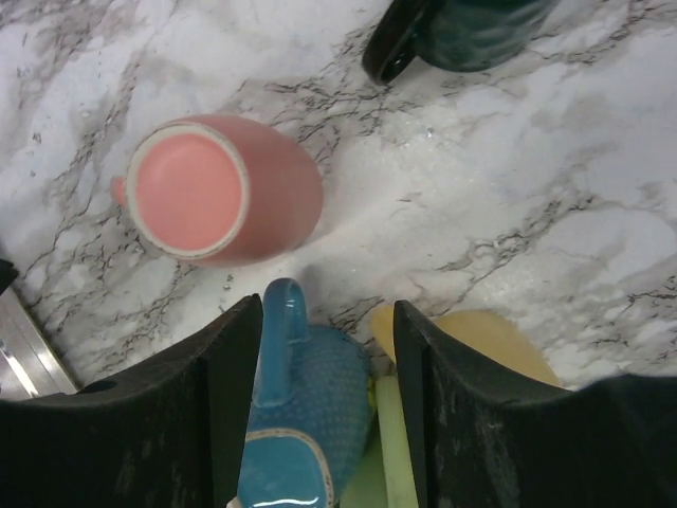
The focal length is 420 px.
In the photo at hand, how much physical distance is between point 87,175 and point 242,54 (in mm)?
137

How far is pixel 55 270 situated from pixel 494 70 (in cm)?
32.8

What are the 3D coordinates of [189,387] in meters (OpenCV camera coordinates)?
(-0.030, 0.026, 0.082)

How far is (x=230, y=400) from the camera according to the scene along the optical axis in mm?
109

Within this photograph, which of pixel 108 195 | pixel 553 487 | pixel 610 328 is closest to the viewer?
pixel 553 487

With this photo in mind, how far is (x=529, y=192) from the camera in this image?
0.827ft

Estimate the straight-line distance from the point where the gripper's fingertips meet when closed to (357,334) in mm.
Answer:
134

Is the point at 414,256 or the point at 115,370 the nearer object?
the point at 414,256

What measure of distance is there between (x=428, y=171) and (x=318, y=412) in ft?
0.509

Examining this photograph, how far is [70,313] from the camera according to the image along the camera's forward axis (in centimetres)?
30.3

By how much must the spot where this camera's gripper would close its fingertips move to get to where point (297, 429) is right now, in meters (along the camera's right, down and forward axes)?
(-0.014, 0.056, 0.032)

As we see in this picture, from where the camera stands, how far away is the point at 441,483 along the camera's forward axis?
3.09 inches

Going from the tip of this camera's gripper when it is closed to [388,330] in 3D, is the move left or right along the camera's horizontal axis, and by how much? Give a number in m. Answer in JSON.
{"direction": "right", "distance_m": 0.031}

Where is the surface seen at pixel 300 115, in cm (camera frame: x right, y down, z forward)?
(-2.6, -9.0, 26.3)

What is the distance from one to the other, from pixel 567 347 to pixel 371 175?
0.544ft

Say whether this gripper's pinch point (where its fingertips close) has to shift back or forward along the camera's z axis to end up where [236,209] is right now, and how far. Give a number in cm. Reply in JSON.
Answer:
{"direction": "forward", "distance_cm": 2.1}

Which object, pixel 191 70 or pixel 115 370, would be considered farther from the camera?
pixel 115 370

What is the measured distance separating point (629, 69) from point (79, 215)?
0.365 metres

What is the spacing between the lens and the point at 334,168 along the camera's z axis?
0.265m

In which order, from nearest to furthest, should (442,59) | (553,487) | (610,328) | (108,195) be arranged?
1. (553,487)
2. (442,59)
3. (610,328)
4. (108,195)

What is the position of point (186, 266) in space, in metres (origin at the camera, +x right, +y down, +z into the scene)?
(-0.107, 0.006, 0.286)

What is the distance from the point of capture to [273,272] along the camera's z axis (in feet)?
0.916

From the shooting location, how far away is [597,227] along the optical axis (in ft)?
0.819

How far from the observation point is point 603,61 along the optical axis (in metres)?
0.237

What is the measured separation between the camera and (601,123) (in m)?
0.242

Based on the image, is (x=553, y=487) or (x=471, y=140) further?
(x=471, y=140)

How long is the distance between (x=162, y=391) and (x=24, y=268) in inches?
12.02
